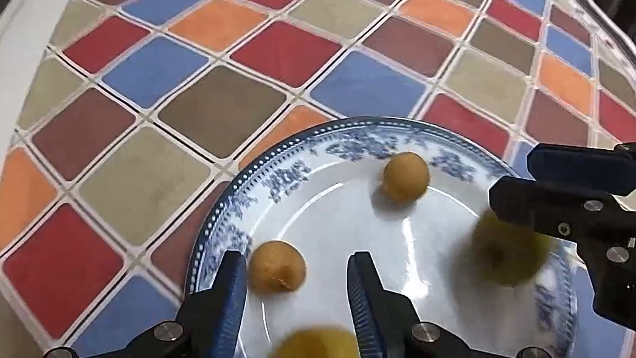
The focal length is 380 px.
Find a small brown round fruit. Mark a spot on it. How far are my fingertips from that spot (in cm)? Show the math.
Where the fingertips would meet: pixel (296, 265), depth ≈ 13.1 cm
Small brown round fruit: pixel (275, 269), depth ≈ 17.1 cm
Ahead = object depth - fingertip depth = 17.1 - 13.1 = 4.0 cm
Right of the fingertips ≈ -1.0 cm
Down from the fingertips ≈ 1.3 cm
Straight-line distance = √(ahead² + right² + down²) = √(4.0² + (-1.0)² + 1.3²) = 4.3 cm
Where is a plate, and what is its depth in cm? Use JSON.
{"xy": [312, 195], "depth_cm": 21.3}
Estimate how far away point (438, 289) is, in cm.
18.6
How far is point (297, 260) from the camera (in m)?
0.18
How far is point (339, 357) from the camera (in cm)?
13.1
